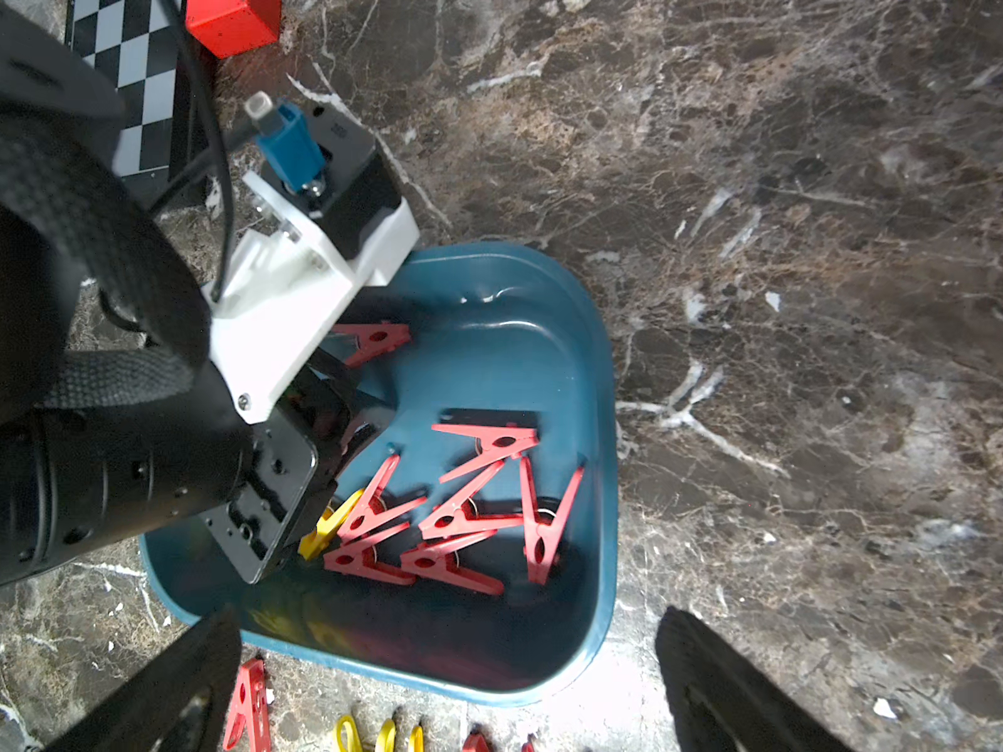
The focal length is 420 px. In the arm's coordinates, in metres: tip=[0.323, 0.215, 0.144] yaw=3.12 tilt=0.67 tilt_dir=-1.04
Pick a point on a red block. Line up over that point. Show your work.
Red block: at (232, 27)
Where the gripper would land: (542, 521)
Gap right in the picture ≈ -0.203 m
Gap up in the picture ≈ 0.297 m
Picture right, in the arm's axes = (cos(yaw), sin(yaw)) = (cos(3.12), sin(3.12)) = (-1.000, 0.022)
Picture up, in the arm's axes = (-sin(yaw), cos(yaw)) = (-0.022, -1.000)
Move = gap right × picture right + gap up × picture up = -0.203 × (-1.000, 0.022) + 0.297 × (-0.022, -1.000) = (0.196, -0.301) m
Goal = tip + move = (0.323, 0.215) + (0.196, -0.301) = (0.519, -0.086) m
Distance to move = √(0.196² + (-0.301)²) = 0.359 m
Lined up before moving (within 0.02 m)? 0.359 ≥ 0.02, so no
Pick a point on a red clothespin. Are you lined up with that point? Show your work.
Red clothespin: at (432, 562)
Where the gripper would land: (542, 521)
Gap right in the picture ≈ -0.059 m
Gap up in the picture ≈ -0.025 m
Picture right, in the arm's axes = (cos(yaw), sin(yaw)) = (cos(3.12), sin(3.12)) = (-1.000, 0.022)
Picture up, in the arm's axes = (-sin(yaw), cos(yaw)) = (-0.022, -1.000)
Move = gap right × picture right + gap up × picture up = -0.059 × (-1.000, 0.022) + (-0.025) × (-0.022, -1.000) = (0.060, 0.024) m
Goal = tip + move = (0.323, 0.215) + (0.060, 0.024) = (0.383, 0.239) m
Distance to move = √(0.060² + 0.024²) = 0.065 m
Lined up (within 0.02 m)? 0.065 ≥ 0.02, so no
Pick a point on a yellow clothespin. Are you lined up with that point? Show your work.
Yellow clothespin: at (311, 552)
Where the gripper would land: (542, 521)
Gap right in the picture ≈ -0.136 m
Gap up in the picture ≈ -0.028 m
Picture right, in the arm's axes = (cos(yaw), sin(yaw)) = (cos(3.12), sin(3.12)) = (-1.000, 0.022)
Picture up, in the arm's axes = (-sin(yaw), cos(yaw)) = (-0.022, -1.000)
Move = gap right × picture right + gap up × picture up = -0.136 × (-1.000, 0.022) + (-0.028) × (-0.022, -1.000) = (0.137, 0.025) m
Goal = tip + move = (0.323, 0.215) + (0.137, 0.025) = (0.460, 0.240) m
Distance to move = √(0.137² + 0.025²) = 0.139 m
Lined up (within 0.02 m)? 0.139 ≥ 0.02, so no
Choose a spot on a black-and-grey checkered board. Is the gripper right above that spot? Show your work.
Black-and-grey checkered board: at (119, 35)
Where the gripper would land: (542, 521)
Gap right in the picture ≈ -0.306 m
Gap up in the picture ≈ 0.315 m
Picture right, in the arm's axes = (cos(yaw), sin(yaw)) = (cos(3.12), sin(3.12)) = (-1.000, 0.022)
Picture up, in the arm's axes = (-sin(yaw), cos(yaw)) = (-0.022, -1.000)
Move = gap right × picture right + gap up × picture up = -0.306 × (-1.000, 0.022) + 0.315 × (-0.022, -1.000) = (0.299, -0.322) m
Goal = tip + move = (0.323, 0.215) + (0.299, -0.322) = (0.622, -0.107) m
Distance to move = √(0.299² + (-0.322)²) = 0.439 m
Lined up (within 0.02 m)? 0.439 ≥ 0.02, so no
